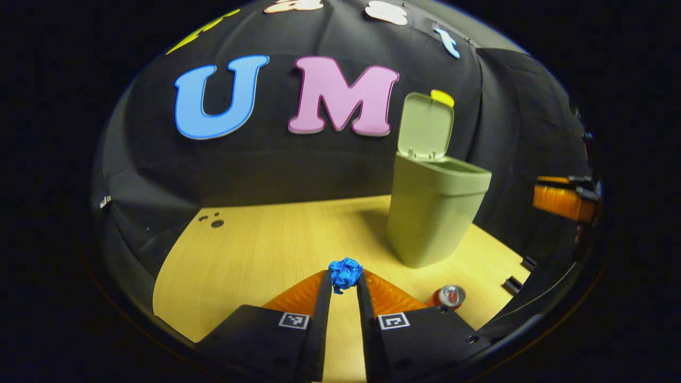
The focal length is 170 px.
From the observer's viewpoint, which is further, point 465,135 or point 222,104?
point 465,135

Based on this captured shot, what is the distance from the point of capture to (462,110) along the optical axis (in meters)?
0.591

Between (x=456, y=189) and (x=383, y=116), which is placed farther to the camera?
(x=383, y=116)

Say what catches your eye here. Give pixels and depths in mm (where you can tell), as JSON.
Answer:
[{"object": "red pop can", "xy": [451, 297]}, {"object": "wooden desktop", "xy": [255, 250], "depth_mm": 409}, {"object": "green garbage bin", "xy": [434, 212], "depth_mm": 303}, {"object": "crumpled blue paper ball", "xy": [346, 272], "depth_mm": 126}]

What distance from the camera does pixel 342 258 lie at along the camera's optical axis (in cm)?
40.9

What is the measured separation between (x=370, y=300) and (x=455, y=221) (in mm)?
334

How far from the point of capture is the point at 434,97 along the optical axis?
528mm

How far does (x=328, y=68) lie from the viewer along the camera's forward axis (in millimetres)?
374

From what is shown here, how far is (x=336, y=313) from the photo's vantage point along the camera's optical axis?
257 millimetres

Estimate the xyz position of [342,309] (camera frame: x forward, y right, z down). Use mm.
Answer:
(265, 3, 253)

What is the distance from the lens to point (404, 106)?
35.4 cm

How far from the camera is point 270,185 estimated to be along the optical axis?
0.578 meters

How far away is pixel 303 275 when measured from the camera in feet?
1.145

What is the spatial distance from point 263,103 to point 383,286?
0.544 meters

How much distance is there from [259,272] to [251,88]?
0.563 metres

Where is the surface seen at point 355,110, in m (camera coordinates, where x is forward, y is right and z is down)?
(0.493, 0.046, -0.319)

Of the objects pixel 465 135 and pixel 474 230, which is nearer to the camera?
pixel 474 230

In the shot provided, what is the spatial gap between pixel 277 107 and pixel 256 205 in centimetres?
42.3
